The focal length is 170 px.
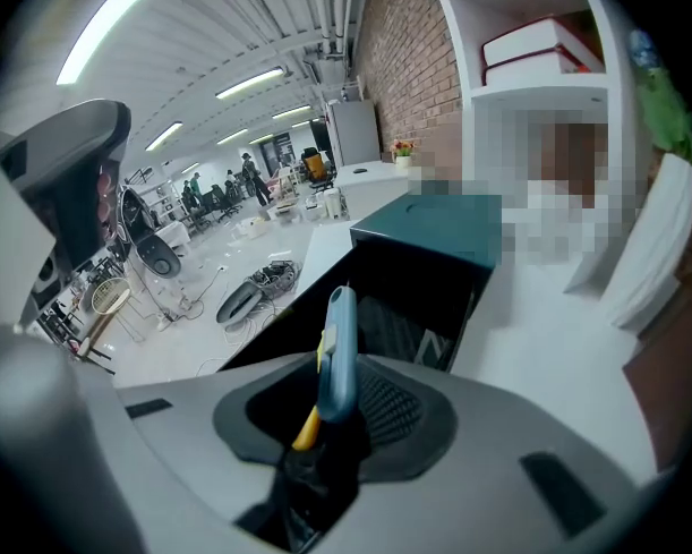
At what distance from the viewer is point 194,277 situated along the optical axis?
1.904 meters

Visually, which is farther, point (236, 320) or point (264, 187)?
point (264, 187)

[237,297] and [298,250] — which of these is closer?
[237,297]

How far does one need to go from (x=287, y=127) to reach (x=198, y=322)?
165.41 inches

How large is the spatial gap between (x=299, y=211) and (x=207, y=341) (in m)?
2.216

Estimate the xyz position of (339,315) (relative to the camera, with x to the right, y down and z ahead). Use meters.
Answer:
(-0.005, 0.029, 0.124)

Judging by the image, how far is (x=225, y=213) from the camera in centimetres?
343.1

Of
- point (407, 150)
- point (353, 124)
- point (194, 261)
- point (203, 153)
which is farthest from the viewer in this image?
point (203, 153)

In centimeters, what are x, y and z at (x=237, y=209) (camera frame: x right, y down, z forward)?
(-255.4, -160.4, 342.9)

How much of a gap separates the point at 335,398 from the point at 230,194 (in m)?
4.708

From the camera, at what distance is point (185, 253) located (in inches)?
95.30

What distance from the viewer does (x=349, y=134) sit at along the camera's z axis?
167.9 cm

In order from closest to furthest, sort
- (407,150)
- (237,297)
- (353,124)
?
(407,150) → (237,297) → (353,124)

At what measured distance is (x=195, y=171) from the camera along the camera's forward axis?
117.61 inches

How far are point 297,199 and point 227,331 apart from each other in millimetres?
2501

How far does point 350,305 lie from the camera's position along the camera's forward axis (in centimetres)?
12.9

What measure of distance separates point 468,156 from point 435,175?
796 millimetres

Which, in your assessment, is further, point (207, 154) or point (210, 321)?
point (207, 154)

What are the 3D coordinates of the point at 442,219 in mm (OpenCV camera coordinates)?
(111, -66, 177)

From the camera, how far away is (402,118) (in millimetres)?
1063

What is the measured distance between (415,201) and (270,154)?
14.803ft

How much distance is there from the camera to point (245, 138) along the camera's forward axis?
2949 millimetres

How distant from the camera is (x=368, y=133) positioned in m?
1.675
